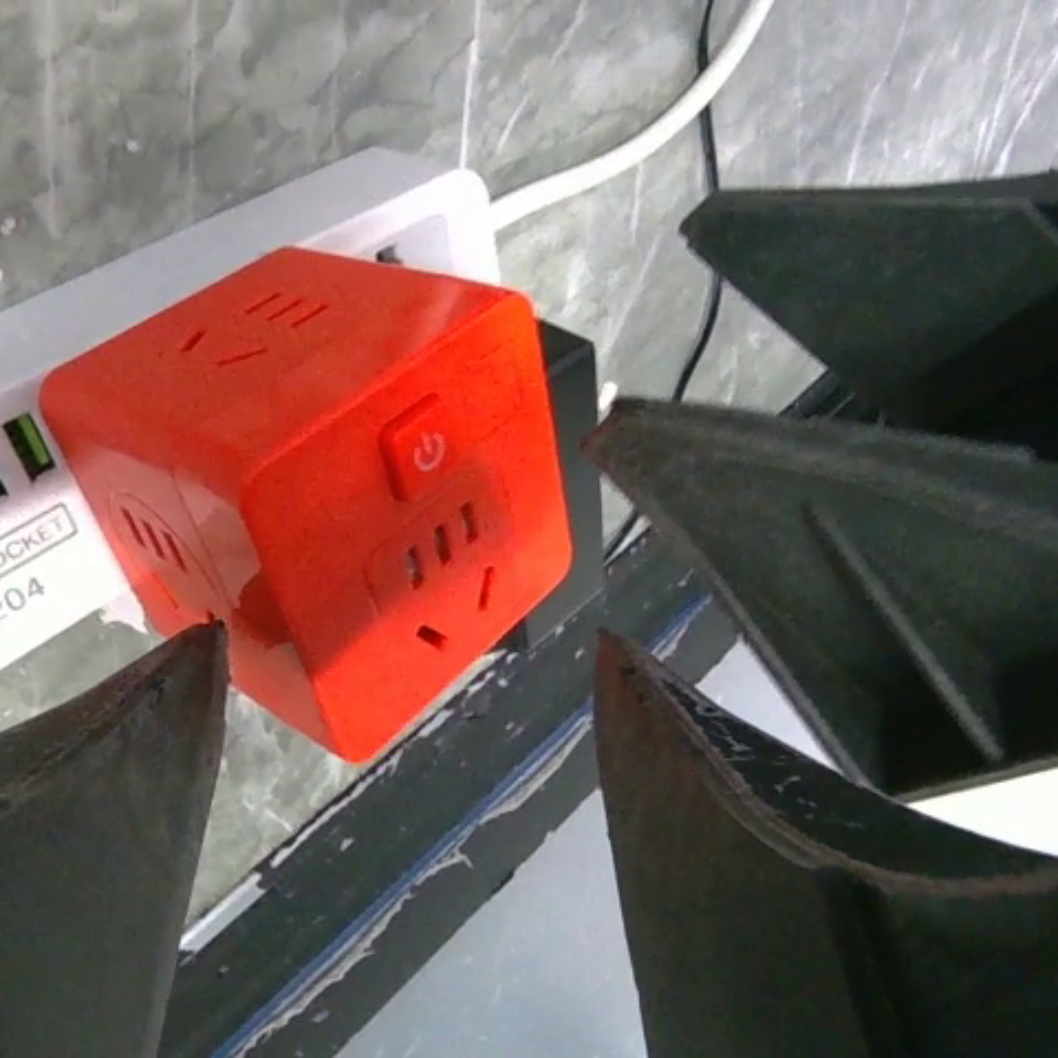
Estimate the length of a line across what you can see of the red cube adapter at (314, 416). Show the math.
True span ≈ 8.0 cm
Endpoints: (238, 271), (453, 679)
Apparent span = √((453 - 238)² + (679 - 271)²) = 461 px
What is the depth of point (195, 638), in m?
0.14
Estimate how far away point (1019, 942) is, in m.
0.04
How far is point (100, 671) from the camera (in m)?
0.23
